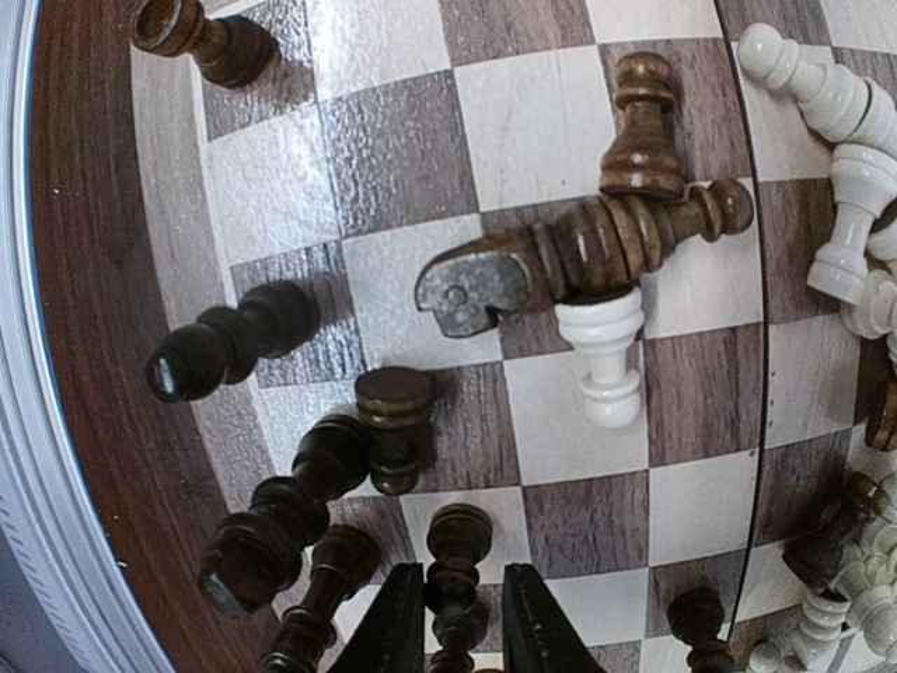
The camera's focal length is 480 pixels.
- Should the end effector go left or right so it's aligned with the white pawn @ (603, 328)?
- right
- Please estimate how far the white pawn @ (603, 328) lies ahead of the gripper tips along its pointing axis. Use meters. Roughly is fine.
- 0.01 m
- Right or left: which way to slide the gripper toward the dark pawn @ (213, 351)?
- left
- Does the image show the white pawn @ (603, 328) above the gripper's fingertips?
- yes
